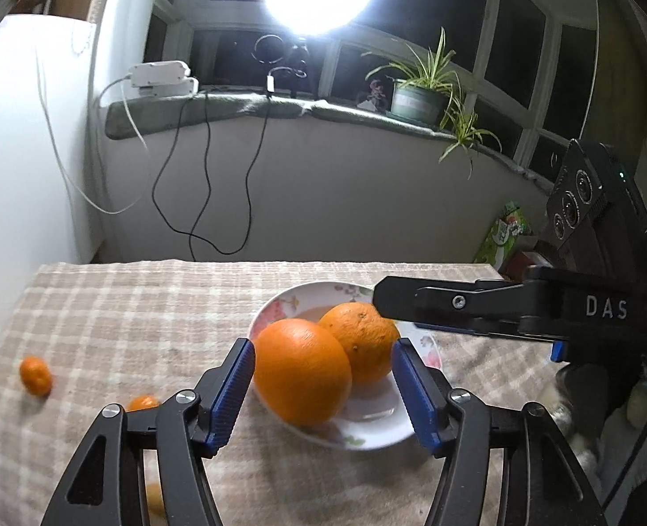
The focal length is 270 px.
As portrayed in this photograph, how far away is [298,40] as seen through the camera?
0.498m

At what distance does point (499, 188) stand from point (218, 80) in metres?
1.271

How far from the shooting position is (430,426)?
0.218ft

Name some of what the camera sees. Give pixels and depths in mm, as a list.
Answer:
- flowered white plate (373, 439): 165 mm
- windowsill plant (422, 93): 558 mm
- checked cloth (152, 324): 235 mm

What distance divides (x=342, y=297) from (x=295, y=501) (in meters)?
0.206

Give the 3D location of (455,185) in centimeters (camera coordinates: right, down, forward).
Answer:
(38.0, -22.5, 69.7)

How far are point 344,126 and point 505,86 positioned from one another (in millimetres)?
1629

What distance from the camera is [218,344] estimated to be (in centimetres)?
23.9

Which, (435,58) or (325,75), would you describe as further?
(325,75)

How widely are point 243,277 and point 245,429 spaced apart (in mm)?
187

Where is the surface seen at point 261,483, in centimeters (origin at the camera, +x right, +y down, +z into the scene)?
(-4.5, 15.6, 14.3)

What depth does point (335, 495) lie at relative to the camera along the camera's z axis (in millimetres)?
143

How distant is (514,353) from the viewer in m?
0.293

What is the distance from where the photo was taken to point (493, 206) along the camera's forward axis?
0.788 m

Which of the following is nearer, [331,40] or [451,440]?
[451,440]

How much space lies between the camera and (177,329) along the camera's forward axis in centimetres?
23.9

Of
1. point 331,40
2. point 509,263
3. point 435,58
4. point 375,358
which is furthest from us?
point 331,40

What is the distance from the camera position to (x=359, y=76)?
1.086 m
